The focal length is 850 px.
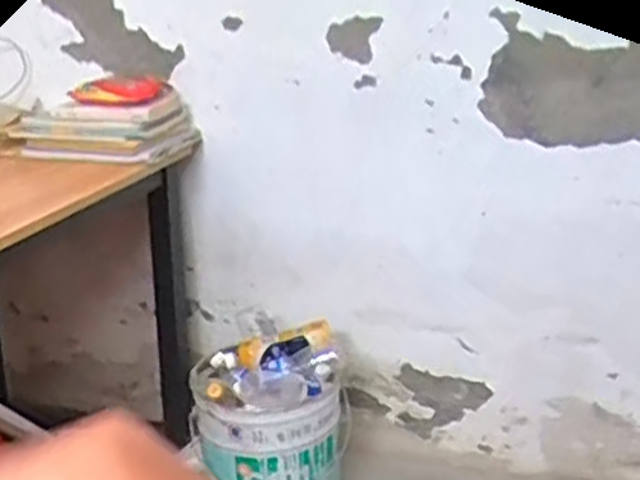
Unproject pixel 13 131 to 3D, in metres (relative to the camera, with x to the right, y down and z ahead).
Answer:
(-0.604, -0.214, 1.707)

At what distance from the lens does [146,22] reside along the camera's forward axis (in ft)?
5.723

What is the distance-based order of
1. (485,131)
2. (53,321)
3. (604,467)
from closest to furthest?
1. (485,131)
2. (604,467)
3. (53,321)

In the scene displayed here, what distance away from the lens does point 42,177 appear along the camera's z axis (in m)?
1.609

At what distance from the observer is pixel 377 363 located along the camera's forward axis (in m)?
1.926

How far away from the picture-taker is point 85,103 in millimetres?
1647

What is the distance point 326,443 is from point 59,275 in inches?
31.46

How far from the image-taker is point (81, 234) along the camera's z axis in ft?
6.333

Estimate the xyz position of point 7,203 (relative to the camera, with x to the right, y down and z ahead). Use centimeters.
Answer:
(-57.9, -6.8, 160.2)

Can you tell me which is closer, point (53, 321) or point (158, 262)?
point (158, 262)

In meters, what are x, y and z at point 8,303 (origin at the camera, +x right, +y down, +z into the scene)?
(-0.764, 0.156, 2.125)

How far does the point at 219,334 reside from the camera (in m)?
1.969

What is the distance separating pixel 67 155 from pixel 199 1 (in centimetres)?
39.9

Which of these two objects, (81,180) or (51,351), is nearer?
(81,180)

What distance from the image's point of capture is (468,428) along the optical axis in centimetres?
182.0

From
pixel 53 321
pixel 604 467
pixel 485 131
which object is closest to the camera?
pixel 485 131

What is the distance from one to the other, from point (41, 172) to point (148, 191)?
21.9 centimetres

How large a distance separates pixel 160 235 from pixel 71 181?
0.799ft

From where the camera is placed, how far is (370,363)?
6.227 ft

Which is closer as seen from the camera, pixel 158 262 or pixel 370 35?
pixel 370 35

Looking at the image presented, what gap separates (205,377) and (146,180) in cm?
41.4

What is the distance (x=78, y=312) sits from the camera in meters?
2.076

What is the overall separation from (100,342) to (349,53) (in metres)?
0.975
